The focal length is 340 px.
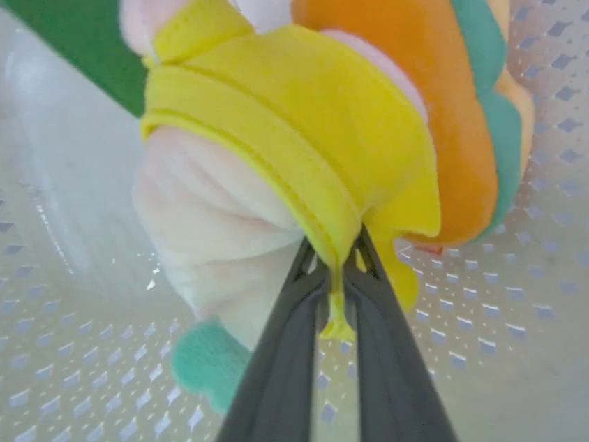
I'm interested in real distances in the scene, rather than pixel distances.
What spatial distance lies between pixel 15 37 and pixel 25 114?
0.038 m

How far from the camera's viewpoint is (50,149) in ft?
0.668

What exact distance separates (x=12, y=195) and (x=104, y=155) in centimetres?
4.9

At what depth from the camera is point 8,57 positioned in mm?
193

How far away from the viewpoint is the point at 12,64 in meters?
0.194

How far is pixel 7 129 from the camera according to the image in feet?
0.647

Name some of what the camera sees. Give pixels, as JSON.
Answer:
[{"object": "orange burger plush", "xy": [433, 72]}, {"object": "cream perforated basket", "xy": [565, 280]}]

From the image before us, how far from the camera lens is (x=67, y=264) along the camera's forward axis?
21.7 centimetres

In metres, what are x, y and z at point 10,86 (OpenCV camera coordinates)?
(-0.146, -0.069, 0.196)

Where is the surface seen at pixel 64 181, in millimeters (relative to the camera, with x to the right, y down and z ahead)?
(-125, -22, 207)

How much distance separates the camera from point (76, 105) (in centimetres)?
19.8

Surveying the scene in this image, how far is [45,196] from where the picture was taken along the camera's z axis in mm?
207

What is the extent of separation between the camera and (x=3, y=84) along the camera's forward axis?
19.4 centimetres
